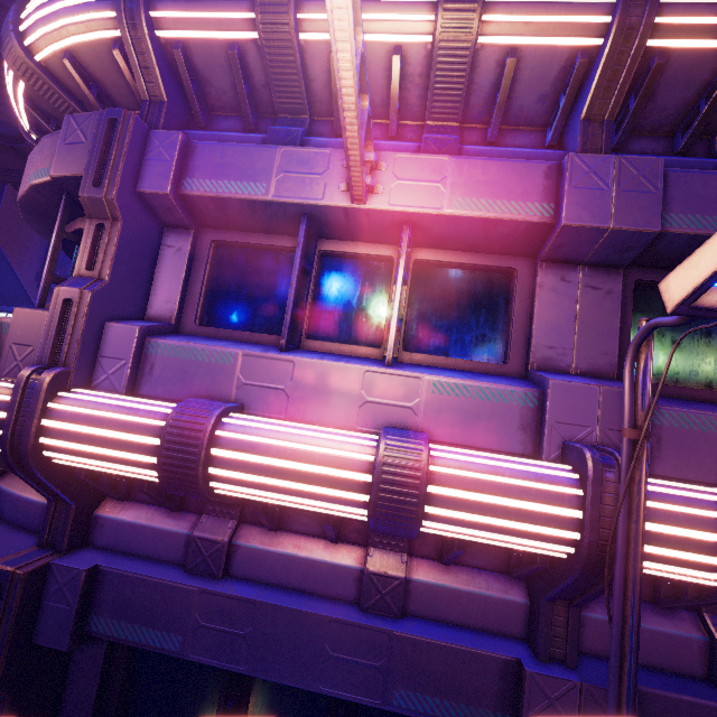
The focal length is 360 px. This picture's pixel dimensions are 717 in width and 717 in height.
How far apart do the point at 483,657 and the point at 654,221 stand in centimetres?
426

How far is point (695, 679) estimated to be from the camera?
3.18m

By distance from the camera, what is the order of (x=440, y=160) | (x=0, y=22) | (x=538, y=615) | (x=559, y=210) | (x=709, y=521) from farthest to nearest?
1. (x=0, y=22)
2. (x=440, y=160)
3. (x=559, y=210)
4. (x=538, y=615)
5. (x=709, y=521)

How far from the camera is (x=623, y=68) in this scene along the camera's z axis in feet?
11.3

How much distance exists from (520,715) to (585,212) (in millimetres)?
4468

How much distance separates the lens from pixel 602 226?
3406 mm

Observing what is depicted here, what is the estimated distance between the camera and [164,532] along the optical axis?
12.8 feet

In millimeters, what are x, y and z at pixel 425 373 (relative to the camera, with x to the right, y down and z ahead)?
(658, 149, 3539)

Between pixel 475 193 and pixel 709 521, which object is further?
pixel 475 193

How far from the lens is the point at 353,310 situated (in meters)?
4.43

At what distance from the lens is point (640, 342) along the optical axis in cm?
237

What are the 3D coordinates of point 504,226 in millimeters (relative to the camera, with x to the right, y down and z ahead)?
(1532, -1379, 3756)

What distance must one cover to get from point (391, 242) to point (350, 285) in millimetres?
713

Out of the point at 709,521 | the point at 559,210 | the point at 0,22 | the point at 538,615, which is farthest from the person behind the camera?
the point at 0,22

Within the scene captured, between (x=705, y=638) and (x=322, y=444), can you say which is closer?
(x=322, y=444)

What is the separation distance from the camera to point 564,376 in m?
3.49

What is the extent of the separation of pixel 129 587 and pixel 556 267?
18.2ft

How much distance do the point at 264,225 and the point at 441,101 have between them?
2468 millimetres

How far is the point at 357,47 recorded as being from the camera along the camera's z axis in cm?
266

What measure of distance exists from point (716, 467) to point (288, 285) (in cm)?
468

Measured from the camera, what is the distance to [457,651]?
3182mm

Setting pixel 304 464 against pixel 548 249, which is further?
pixel 548 249

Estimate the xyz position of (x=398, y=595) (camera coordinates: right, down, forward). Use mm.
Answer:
(385, 2293, 3469)
